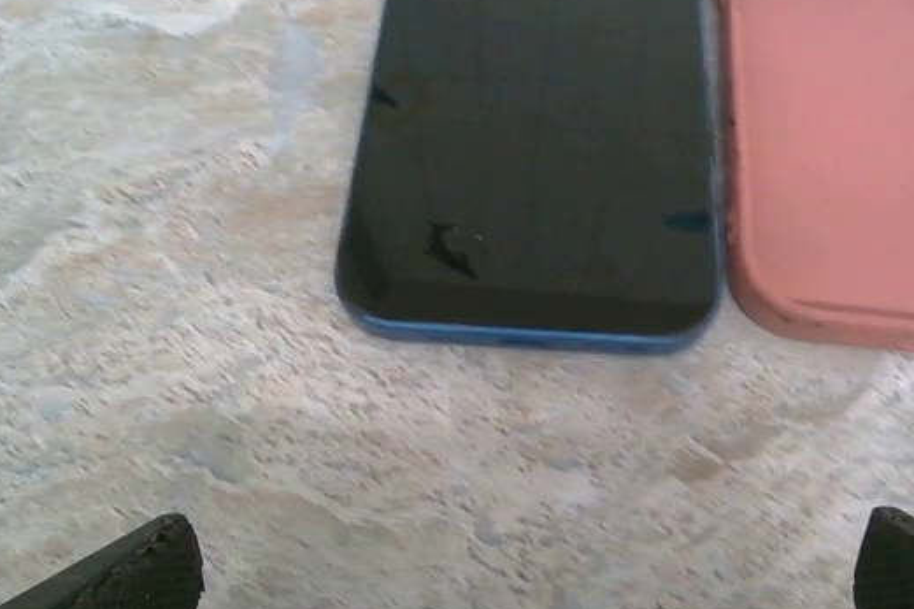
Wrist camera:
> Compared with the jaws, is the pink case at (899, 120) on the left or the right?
Right.
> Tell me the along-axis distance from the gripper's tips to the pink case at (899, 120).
Approximately 3.2in.
